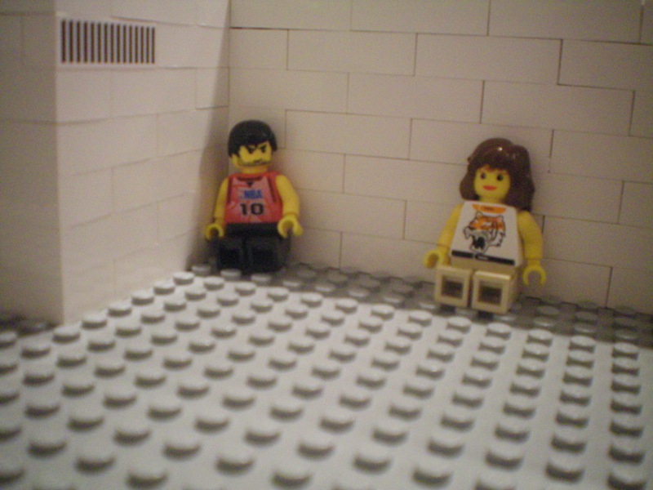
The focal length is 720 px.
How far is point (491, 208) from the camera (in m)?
0.147
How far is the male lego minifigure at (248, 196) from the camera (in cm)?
17.6
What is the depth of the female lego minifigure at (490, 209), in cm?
15.6
